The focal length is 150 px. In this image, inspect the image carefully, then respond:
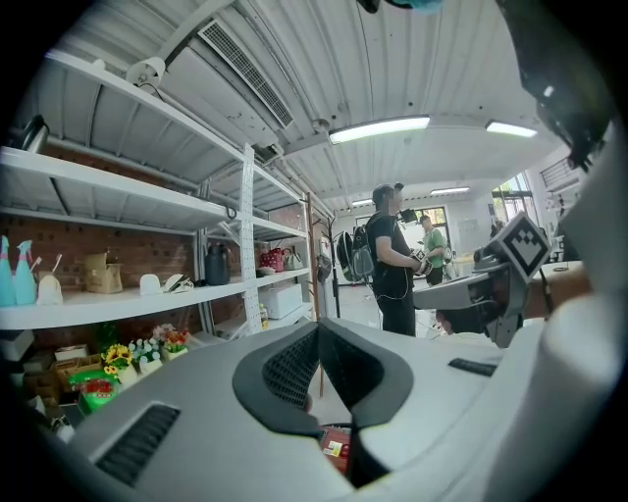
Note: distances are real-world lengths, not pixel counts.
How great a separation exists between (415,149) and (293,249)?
297.2cm

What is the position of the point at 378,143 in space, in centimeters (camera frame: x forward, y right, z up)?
(204.8, 102.2, 178.0)

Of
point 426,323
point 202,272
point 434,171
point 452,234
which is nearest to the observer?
point 202,272

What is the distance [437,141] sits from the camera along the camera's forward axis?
5.953ft

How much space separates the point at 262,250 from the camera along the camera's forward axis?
1921 mm

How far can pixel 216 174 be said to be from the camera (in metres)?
0.960

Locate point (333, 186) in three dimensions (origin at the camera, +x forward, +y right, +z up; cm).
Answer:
(353.8, 41.2, 160.2)

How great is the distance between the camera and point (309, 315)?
72.48 inches

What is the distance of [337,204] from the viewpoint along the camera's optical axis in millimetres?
4797

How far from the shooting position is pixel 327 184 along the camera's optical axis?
342.1cm

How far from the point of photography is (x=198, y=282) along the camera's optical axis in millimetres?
635

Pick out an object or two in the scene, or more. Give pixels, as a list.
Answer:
- red vacuum cleaner [338,445]

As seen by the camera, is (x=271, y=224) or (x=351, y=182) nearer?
(x=271, y=224)

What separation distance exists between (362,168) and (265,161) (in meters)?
2.008

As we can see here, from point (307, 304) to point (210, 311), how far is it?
1.024 meters

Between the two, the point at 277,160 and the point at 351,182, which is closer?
the point at 277,160

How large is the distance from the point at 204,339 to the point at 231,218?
903mm

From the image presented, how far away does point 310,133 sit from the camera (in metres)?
1.792
